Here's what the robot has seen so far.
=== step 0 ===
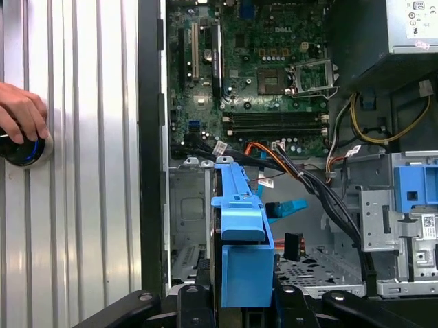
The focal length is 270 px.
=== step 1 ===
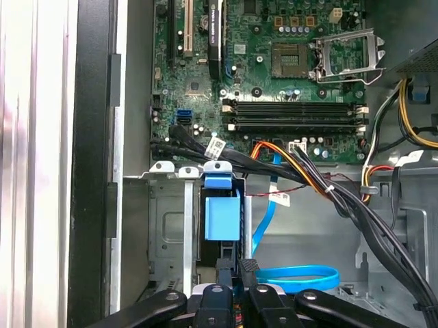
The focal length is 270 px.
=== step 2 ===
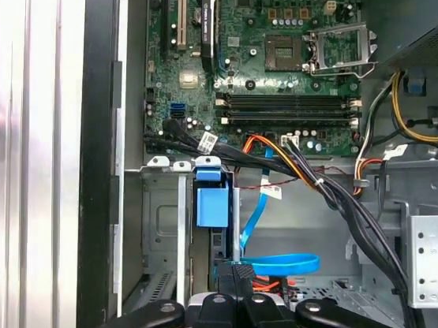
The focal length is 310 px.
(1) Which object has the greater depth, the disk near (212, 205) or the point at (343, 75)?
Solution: the point at (343, 75)
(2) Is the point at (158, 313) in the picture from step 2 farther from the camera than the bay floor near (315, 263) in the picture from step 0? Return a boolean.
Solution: false
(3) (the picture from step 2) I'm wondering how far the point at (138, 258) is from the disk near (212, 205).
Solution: approximately 16.5 centimetres
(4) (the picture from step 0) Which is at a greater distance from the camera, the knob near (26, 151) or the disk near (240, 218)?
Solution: the knob
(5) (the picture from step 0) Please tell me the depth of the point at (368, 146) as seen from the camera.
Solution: approximately 40.5 centimetres
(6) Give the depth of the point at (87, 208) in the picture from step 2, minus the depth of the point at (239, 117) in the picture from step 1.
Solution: -10.8 centimetres
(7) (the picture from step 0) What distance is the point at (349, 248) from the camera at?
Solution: approximately 36.9 centimetres
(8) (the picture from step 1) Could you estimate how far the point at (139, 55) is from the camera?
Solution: approximately 26.1 centimetres
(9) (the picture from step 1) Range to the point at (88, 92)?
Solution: approximately 15.2 centimetres
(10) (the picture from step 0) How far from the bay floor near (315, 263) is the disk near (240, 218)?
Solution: approximately 30.8 centimetres
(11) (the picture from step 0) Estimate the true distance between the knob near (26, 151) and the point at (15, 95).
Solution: approximately 7.9 centimetres
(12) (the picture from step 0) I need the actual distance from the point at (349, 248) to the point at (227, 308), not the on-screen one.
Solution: approximately 31.5 centimetres
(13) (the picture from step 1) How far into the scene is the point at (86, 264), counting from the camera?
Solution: approximately 14.8 centimetres
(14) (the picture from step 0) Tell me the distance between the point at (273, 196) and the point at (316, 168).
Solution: approximately 8.0 centimetres
